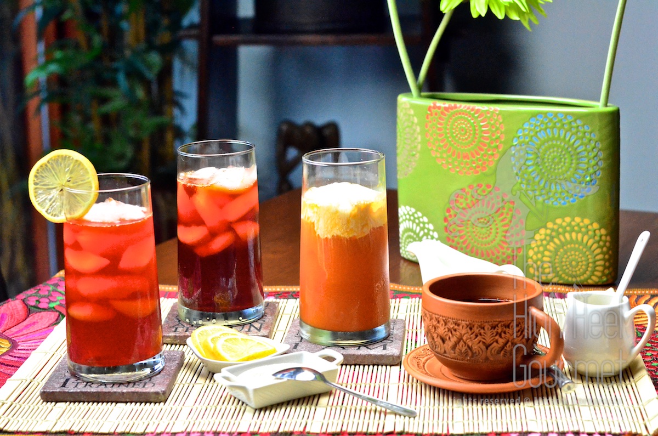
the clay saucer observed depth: 810 mm
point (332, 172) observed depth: 884 mm
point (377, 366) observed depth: 872 mm
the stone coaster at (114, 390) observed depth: 817 mm
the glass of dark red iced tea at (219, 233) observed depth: 929 mm
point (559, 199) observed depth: 1070 mm
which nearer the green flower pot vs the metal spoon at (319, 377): The metal spoon
